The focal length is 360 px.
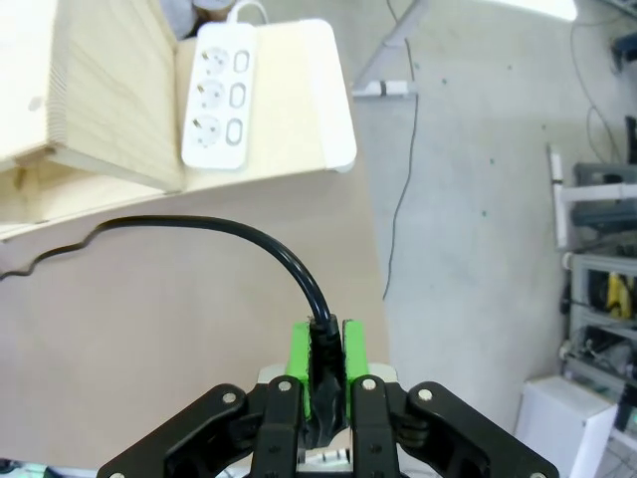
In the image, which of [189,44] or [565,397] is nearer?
[189,44]

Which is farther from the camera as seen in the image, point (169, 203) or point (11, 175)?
point (169, 203)

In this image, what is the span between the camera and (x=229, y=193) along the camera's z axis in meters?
0.460

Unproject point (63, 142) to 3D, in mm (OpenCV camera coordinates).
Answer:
(-116, -47, 130)

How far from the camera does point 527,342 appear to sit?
1.582m

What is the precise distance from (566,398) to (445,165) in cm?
126.7

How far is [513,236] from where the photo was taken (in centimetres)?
152.6

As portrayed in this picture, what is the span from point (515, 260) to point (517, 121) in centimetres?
66.9

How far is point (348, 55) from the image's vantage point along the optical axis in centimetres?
136.4

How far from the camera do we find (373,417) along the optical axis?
88mm

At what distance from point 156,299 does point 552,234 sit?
70.70 inches

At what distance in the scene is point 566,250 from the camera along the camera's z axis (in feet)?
5.191

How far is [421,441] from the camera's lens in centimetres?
9.5

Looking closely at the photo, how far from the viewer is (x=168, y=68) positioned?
35.4 cm

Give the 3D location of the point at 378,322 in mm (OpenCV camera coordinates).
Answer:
(84, 107, 500)

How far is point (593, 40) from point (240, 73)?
255.3 cm

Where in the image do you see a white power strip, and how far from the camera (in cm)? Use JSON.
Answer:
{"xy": [220, 95], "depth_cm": 36.0}

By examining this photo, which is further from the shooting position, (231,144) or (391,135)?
(391,135)
